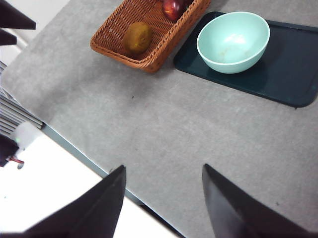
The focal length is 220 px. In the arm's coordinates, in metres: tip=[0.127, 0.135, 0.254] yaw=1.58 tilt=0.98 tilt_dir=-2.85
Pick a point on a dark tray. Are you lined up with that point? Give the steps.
Dark tray: pixel (293, 74)
Where the gripper would land if lowered straight down: (226, 222)
Error right in the picture ≈ 0.139 m
Error up in the picture ≈ 0.220 m
Picture right, in the arm's axes = (cos(yaw), sin(yaw)) = (cos(1.58), sin(1.58)) = (-0.009, 1.000)
Picture up, in the arm's axes = (-sin(yaw), cos(yaw)) = (-1.000, -0.009)
Move = error right × picture right + error up × picture up = 0.139 × (-0.009, 1.000) + 0.220 × (-1.000, -0.009) = (-0.221, 0.137) m
Goal = tip + move = (0.127, 0.135) + (-0.221, 0.137) = (-0.094, 0.272) m
Distance to move = √((-0.221)² + 0.137²) = 0.260 m
Lined up (within 0.02 m)? 0.260 ≥ 0.02, so no
